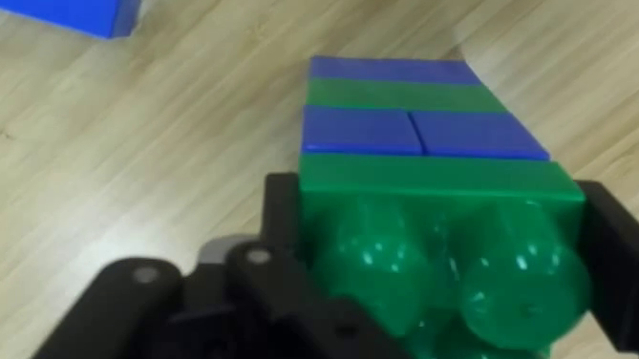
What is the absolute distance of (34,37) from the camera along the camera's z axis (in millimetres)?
288

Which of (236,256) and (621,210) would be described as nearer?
(236,256)

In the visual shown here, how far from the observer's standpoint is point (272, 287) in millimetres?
113

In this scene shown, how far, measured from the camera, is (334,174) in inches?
6.20

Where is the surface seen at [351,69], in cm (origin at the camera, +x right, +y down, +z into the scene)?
(1.2, -4.2, 26.3)

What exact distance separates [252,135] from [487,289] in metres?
0.176

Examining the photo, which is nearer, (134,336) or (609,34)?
(134,336)

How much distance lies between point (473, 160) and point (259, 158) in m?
0.151

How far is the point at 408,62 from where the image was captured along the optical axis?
0.279 m

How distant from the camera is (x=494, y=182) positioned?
0.509ft

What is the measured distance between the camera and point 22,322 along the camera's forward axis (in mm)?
337

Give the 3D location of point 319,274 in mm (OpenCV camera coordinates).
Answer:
(0, 19, 145)

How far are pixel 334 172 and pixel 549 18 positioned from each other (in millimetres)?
165

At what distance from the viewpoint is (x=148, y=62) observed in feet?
0.955

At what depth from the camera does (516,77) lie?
290mm

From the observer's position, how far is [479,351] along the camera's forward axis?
15.4 centimetres

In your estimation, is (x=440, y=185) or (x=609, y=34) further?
(x=609, y=34)

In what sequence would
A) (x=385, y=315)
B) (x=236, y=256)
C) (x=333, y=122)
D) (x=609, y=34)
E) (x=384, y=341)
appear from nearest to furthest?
(x=384, y=341), (x=236, y=256), (x=385, y=315), (x=333, y=122), (x=609, y=34)

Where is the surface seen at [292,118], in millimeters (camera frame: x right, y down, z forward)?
(-11, -26, 298)

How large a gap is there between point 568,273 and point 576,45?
16.9 centimetres

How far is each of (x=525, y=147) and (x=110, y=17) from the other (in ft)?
0.519

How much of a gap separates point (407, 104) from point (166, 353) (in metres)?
0.125

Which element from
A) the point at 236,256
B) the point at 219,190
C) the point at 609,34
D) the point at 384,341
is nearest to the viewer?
the point at 384,341
